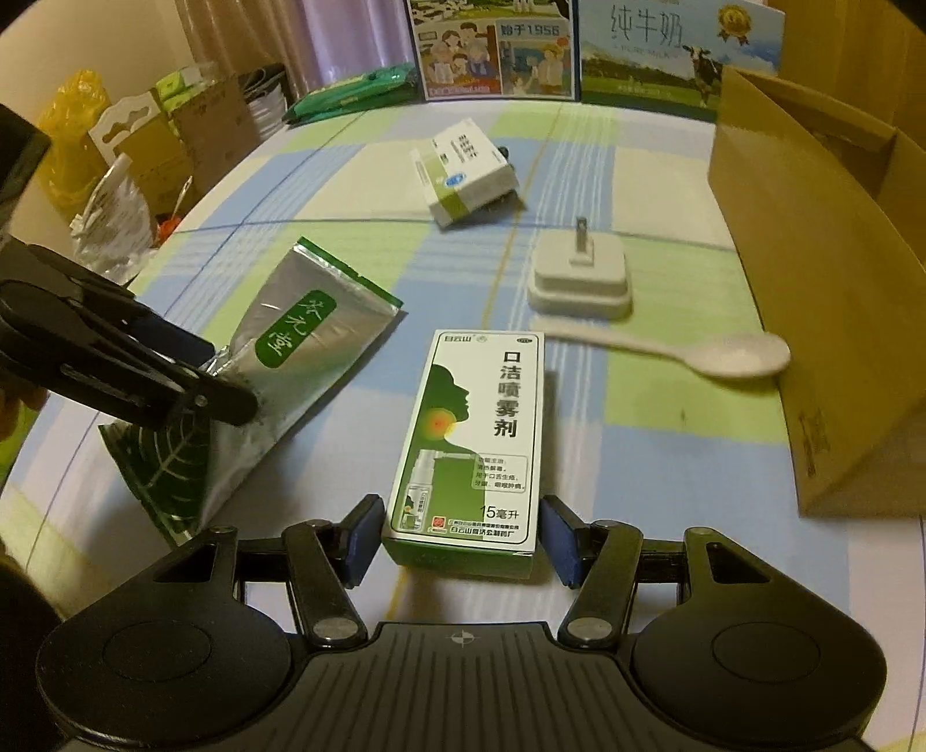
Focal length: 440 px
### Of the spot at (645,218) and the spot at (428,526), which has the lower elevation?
It's the spot at (645,218).

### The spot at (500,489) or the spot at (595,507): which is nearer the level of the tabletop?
It's the spot at (595,507).

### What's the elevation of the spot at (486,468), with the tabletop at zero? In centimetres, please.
Its height is 5.8cm.

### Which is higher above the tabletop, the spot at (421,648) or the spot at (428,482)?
It's the spot at (421,648).

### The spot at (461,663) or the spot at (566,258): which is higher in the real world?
It's the spot at (461,663).

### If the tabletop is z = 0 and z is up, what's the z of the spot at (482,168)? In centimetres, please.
Its height is 3.9cm.

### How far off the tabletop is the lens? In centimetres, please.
The camera is at 18.9cm.

